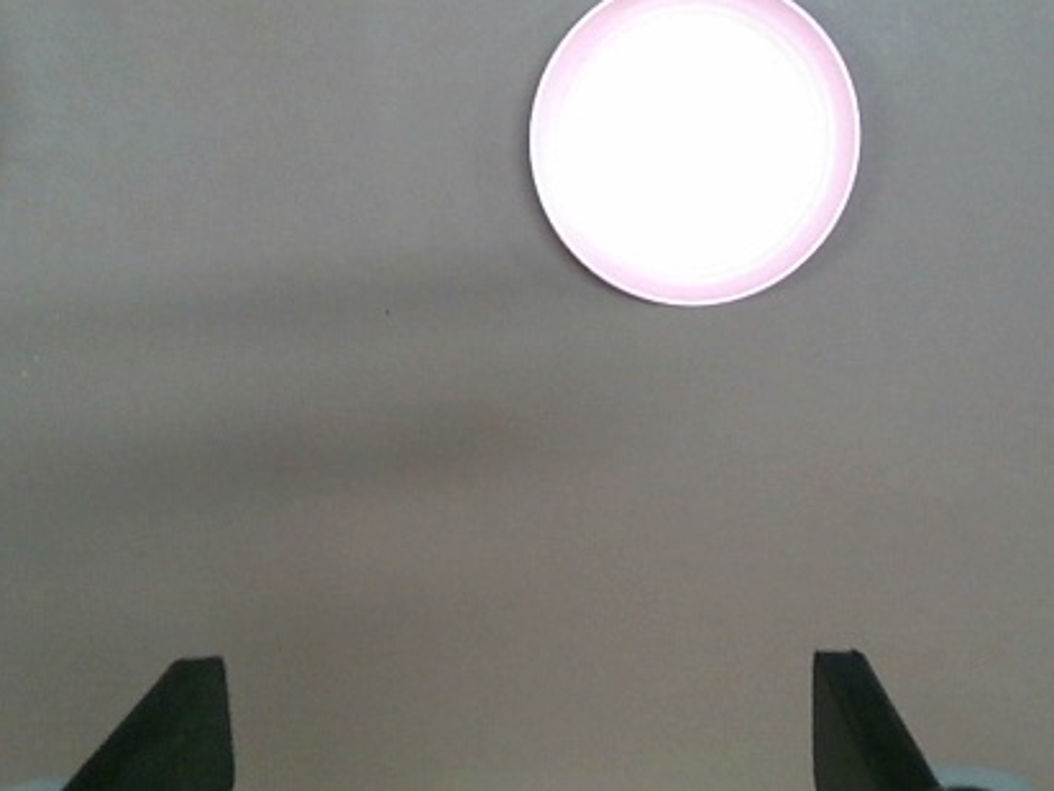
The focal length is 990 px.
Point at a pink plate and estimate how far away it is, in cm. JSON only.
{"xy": [697, 106], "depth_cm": 59.8}
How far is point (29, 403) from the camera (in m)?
0.645
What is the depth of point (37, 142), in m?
0.612
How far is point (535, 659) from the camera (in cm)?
67.9
